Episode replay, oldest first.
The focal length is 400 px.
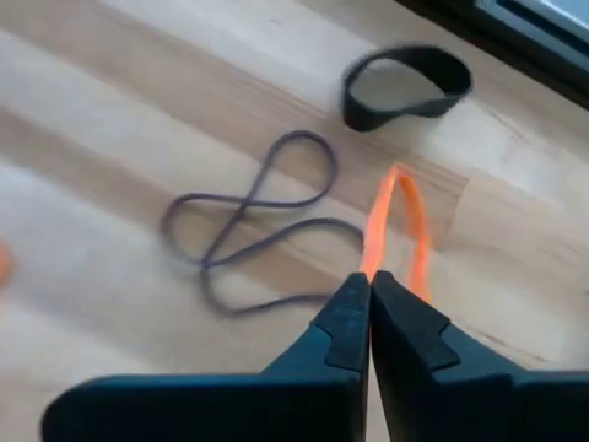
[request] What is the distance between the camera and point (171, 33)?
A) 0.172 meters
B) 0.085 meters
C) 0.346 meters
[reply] A) 0.172 meters
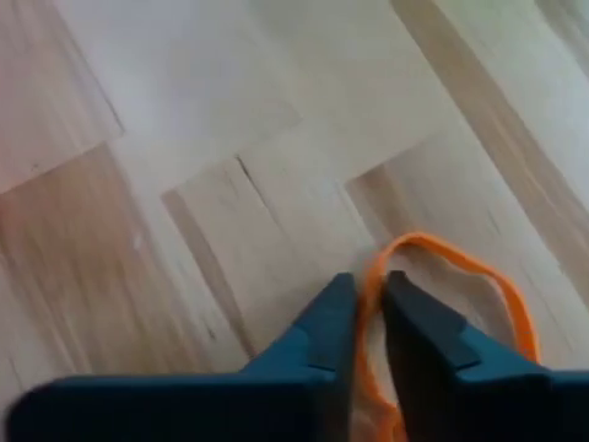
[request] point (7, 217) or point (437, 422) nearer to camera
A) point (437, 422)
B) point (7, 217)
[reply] A) point (437, 422)
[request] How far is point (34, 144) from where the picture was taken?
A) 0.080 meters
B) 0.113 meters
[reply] B) 0.113 meters
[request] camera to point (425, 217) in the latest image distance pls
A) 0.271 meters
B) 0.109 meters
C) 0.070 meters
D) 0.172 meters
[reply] B) 0.109 meters
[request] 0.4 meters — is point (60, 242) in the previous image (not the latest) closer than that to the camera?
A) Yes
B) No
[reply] A) Yes
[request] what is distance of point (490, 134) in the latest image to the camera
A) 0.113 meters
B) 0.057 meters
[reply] A) 0.113 meters
